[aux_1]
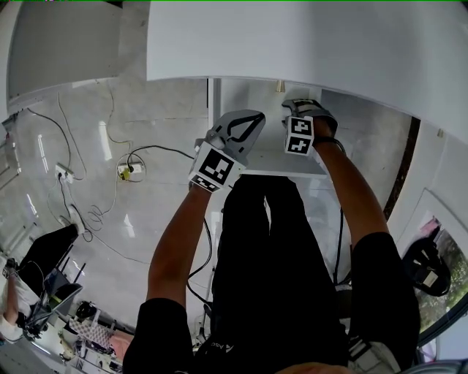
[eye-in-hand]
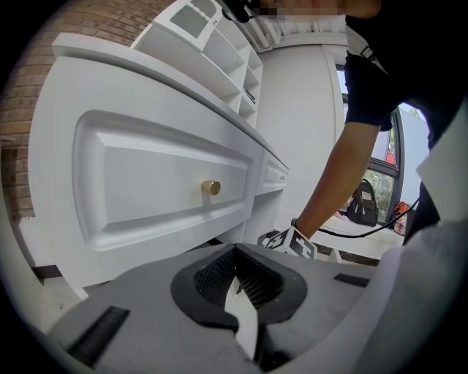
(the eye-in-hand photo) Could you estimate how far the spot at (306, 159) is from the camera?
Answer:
Approx. 1017 mm
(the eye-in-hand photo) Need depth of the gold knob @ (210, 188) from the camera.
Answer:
Approx. 168 mm
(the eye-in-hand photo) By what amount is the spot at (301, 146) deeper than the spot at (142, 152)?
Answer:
Approx. 934 mm
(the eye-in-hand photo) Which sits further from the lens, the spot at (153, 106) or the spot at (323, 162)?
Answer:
The spot at (323, 162)
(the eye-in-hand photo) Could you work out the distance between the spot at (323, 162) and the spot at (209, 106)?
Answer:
Approx. 1226 mm
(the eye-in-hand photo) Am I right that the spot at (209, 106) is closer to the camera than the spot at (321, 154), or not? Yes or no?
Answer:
Yes
